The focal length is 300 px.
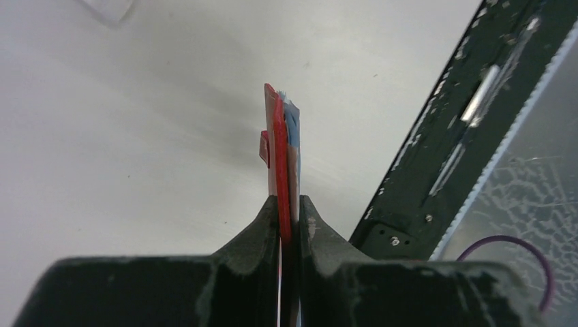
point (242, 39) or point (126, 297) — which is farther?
point (242, 39)

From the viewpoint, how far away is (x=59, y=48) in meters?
0.268

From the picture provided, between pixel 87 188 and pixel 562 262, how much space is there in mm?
641

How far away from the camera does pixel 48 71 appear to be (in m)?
0.271

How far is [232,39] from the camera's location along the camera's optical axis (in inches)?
11.37

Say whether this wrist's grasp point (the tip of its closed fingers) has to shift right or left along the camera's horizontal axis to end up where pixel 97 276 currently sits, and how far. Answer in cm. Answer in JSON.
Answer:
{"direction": "left", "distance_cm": 2.1}

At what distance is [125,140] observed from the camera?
298mm

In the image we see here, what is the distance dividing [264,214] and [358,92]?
0.803 feet

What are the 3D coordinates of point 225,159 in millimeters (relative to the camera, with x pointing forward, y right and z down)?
(319, -74, -6)

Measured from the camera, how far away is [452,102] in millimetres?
343

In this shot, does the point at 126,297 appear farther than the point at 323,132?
No

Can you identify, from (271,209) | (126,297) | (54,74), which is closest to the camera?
(126,297)

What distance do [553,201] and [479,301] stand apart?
0.503m

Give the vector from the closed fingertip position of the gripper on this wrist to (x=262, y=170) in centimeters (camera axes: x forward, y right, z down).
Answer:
(17.9, -3.3, -1.2)

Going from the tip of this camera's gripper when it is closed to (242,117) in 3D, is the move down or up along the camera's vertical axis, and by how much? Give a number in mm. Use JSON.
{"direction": "up", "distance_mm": 68}

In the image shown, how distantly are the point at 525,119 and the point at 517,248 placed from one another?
187 millimetres

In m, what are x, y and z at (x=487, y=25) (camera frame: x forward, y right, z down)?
(0.325, 0.215, -0.155)

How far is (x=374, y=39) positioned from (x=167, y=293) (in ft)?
1.080

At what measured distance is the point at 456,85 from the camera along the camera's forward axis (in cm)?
33.8

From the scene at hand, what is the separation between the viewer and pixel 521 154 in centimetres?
37.4

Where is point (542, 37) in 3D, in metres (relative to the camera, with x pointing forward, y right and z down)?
(0.337, 0.287, -0.146)

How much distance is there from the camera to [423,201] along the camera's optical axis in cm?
36.8

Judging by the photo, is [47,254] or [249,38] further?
[47,254]

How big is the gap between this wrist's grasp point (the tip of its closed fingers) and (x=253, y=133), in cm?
18.0

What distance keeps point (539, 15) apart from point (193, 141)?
1.340 ft

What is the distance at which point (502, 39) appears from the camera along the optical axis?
33.1 cm

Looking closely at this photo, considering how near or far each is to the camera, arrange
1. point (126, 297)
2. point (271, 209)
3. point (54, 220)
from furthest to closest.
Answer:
point (54, 220), point (271, 209), point (126, 297)
